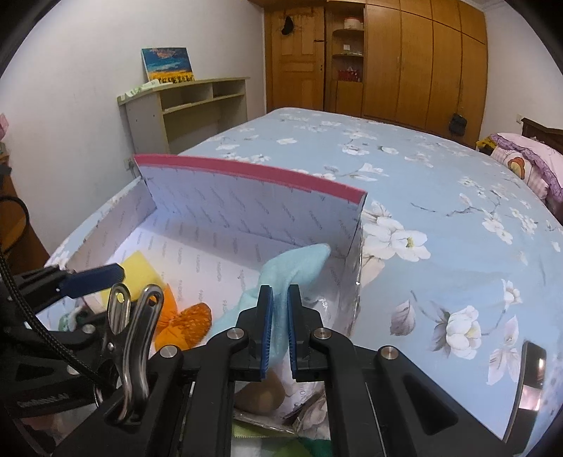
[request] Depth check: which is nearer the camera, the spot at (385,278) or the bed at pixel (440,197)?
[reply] the spot at (385,278)
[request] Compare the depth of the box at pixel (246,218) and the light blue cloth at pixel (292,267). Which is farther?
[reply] the box
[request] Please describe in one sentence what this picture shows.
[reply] A black robotic gripper reaches into a box with a pinkish-red rim, which contains a light blue cloth and yellow and orange items and stands on a bed with a flowered blue cover in a room with wooden cupboards.
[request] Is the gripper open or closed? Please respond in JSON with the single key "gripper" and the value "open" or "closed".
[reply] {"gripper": "closed"}
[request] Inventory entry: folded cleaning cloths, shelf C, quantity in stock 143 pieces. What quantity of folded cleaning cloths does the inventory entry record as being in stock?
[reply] 143 pieces
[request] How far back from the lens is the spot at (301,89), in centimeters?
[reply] about 263.4 cm
